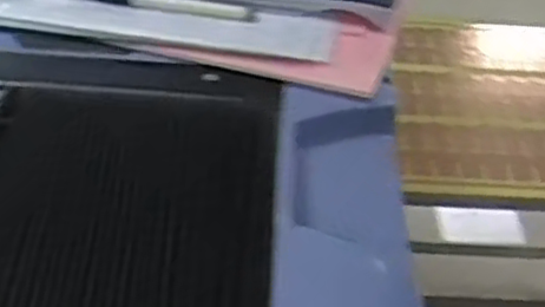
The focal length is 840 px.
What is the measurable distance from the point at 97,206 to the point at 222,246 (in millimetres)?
72

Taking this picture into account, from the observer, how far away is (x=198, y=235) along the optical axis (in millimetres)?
444

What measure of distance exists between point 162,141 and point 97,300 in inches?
5.02

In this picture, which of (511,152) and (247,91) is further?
(511,152)

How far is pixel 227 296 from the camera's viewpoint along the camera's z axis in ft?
1.37

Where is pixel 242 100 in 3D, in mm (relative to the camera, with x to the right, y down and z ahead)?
(-19, -34, 545)

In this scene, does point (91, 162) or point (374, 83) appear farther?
point (374, 83)

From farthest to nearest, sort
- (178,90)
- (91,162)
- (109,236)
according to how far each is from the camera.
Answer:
(178,90)
(91,162)
(109,236)

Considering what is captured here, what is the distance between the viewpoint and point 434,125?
0.91 metres

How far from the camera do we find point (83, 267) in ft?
1.38

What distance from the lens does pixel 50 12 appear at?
603 millimetres

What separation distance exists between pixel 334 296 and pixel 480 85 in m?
0.62

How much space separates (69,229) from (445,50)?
0.72m

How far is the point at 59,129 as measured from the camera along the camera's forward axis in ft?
1.68

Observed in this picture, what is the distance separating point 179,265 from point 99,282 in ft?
0.13

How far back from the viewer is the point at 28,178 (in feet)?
1.54

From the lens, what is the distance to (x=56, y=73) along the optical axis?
564 millimetres

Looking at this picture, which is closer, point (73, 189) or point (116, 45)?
point (73, 189)

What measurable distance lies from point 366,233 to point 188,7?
22.9cm

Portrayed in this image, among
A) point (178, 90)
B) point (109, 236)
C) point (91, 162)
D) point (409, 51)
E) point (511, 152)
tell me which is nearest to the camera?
point (109, 236)

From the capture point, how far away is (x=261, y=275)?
16.98 inches

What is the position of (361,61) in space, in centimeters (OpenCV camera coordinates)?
(6.1, -6.3, 57.2)

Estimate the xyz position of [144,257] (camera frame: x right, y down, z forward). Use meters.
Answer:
(-0.065, 0.053, 0.428)
